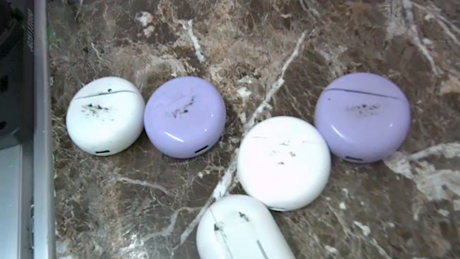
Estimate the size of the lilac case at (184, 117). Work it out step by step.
Physical size ≈ 4.7 cm
Endpoints: (144, 117), (225, 117)
Apparent size = 225 − 144 = 81 px
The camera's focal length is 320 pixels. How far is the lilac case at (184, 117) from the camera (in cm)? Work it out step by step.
Depth = focal length × physical size / apparent size = 320 × 4.7 / 81 = 18.6 cm
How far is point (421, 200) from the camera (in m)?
0.165
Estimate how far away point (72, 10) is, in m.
0.268
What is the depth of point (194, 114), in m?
0.181
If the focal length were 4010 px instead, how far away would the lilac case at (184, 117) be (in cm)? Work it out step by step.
Depth = focal length × physical size / apparent size = 4010 × 4.7 / 81 = 232.7 cm
